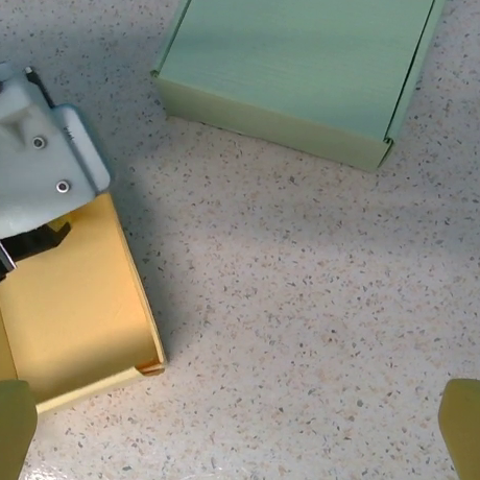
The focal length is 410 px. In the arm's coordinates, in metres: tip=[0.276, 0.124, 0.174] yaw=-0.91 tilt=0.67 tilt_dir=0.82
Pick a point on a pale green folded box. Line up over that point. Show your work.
Pale green folded box: pixel (302, 66)
Where the gripper would land: (268, 355)
Error right in the image ≈ 0.026 m
Error up in the image ≈ 0.165 m
Image right, in the arm's axes = (cos(yaw), sin(yaw)) = (cos(-0.91), sin(-0.91)) = (0.614, -0.790)
Image up, in the arm's axes = (-sin(yaw), cos(yaw)) = (0.790, 0.614)
Move = error right · image right + error up · image up = 0.026 · (0.614, -0.790) + 0.165 · (0.790, 0.614) = (0.146, 0.081) m
Target = tip + move = (0.276, 0.124) + (0.146, 0.081) = (0.422, 0.205) m
Length of the move = √(0.146² + 0.081²) = 0.167 m
Already lined up (within 0.02 m)? 0.167 ≥ 0.02, so no
